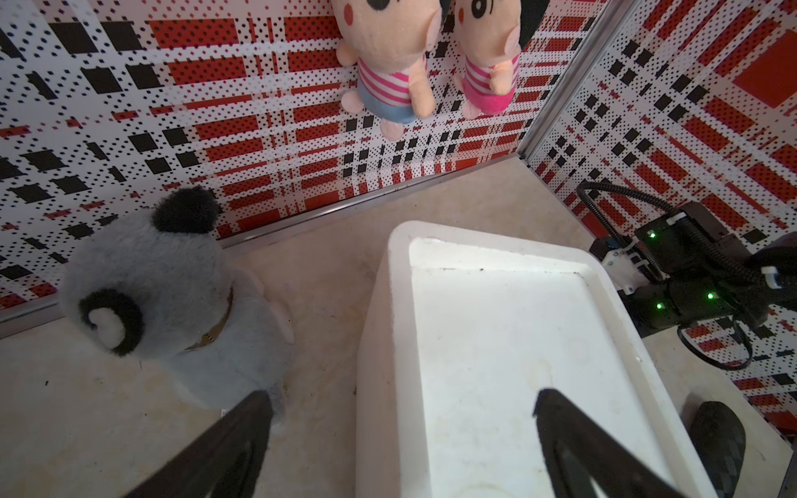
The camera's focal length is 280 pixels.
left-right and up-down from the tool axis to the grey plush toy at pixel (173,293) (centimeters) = left 17, down 4
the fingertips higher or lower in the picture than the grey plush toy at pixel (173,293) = lower
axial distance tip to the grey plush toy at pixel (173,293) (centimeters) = 11
